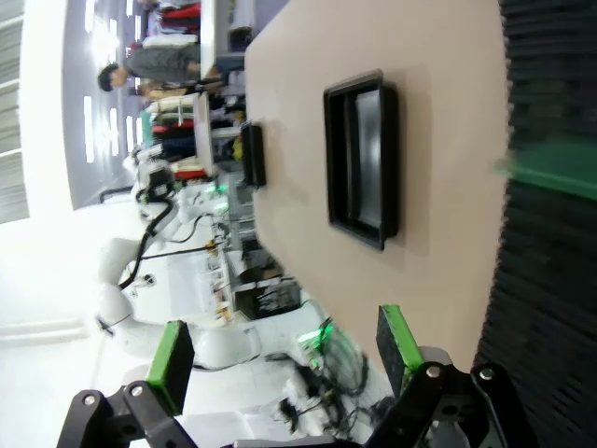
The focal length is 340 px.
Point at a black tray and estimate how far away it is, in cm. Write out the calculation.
Location: (361, 105)
Edge pixels: (360, 77), (363, 241)
Apparent size = √((363 − 360)² + (241 − 77)²) = 164 px
True size ≈ 19.2 cm
Depth = focal length × true size / apparent size = 340 × 19.2 / 164 = 39.8 cm
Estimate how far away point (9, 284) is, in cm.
332.6
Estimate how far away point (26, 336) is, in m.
3.457
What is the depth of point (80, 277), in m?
3.696
